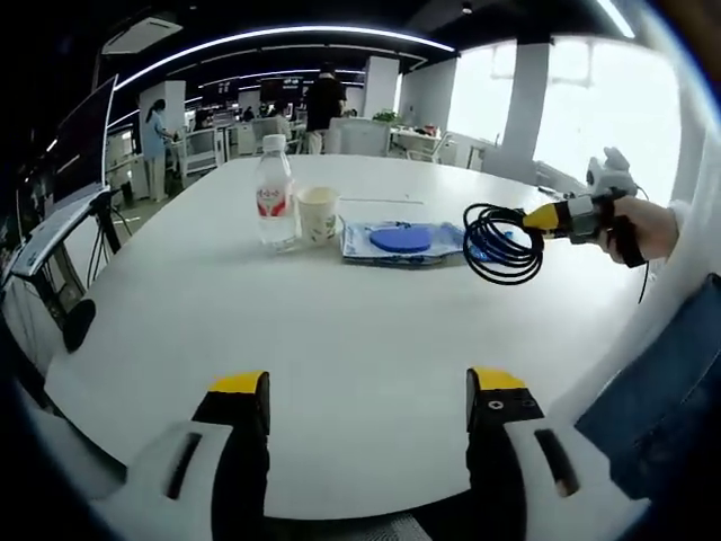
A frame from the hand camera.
From the camera, how far is pixel (346, 63)? Answer in a sentence. -> In camera coordinates, pixel (346, 63) has a depth of 427.7 cm.
If I drew a straight line from pixel (429, 275) to pixel (223, 326), how long would it be? Answer in a sentence. -> The Euclidean distance from pixel (429, 275) to pixel (223, 326) measures 28.5 cm.
Of pixel (350, 309) and pixel (278, 242), is the latter farther from the camera? -> yes
So which is further, pixel (410, 393) or pixel (223, 326)? Answer in a sentence. -> Out of pixel (410, 393) and pixel (223, 326), the one further from the camera is pixel (223, 326).
I'd like the distance from the camera to pixel (407, 272). Answer in a sentence. -> Along the camera's viewing axis, pixel (407, 272) is 34.5 cm out.
I want to know how far pixel (429, 275) is from the camera. Answer in a sentence. -> Pixel (429, 275) sits 34.3 cm from the camera.
Distance of pixel (410, 393) relative to pixel (346, 63)? Answer in a sentence. -> The distance of pixel (346, 63) from pixel (410, 393) is about 664.3 cm.
